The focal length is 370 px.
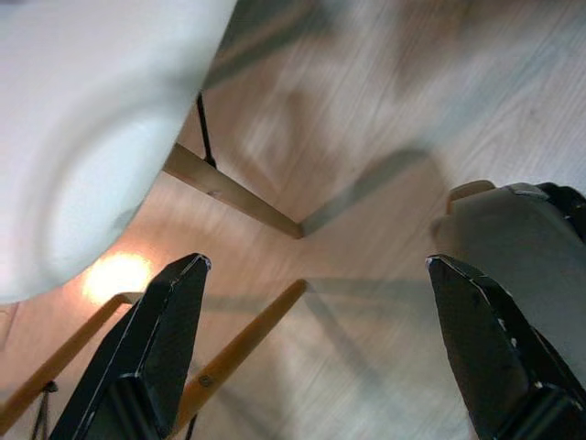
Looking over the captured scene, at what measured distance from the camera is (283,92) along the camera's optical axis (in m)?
0.57

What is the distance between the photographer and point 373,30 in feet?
1.72

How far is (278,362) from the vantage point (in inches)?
23.31

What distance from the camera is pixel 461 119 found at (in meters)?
0.48

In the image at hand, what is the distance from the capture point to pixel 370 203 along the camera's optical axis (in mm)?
534

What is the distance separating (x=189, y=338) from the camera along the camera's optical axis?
9.2 cm

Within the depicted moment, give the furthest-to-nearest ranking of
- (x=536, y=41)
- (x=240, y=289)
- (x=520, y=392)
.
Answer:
(x=240, y=289) > (x=536, y=41) > (x=520, y=392)

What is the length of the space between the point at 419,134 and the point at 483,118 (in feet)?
0.26

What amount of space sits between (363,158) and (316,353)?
302mm

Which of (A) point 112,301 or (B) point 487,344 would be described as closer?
(B) point 487,344

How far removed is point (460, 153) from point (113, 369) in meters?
0.50

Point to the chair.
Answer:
[83,119]

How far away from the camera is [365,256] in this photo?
1.773ft

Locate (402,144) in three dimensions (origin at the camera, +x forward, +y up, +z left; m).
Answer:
(0.515, 0.103, -0.147)

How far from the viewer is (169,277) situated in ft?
0.29

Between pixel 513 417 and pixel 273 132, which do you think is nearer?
pixel 513 417

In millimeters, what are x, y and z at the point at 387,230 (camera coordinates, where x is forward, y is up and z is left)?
(528, -16, -129)

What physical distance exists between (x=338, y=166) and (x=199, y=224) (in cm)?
25.3
